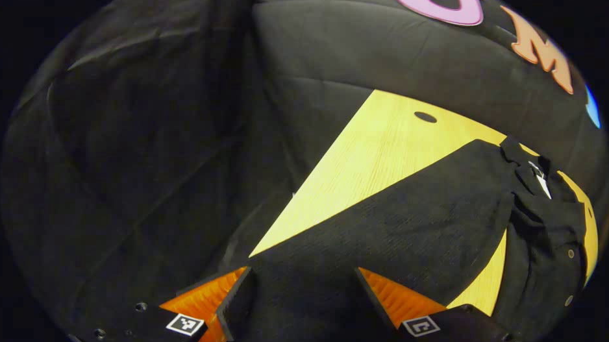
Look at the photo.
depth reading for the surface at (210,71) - 16.0 inches
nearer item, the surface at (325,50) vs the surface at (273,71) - The surface at (325,50)
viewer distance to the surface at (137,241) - 12.2 inches
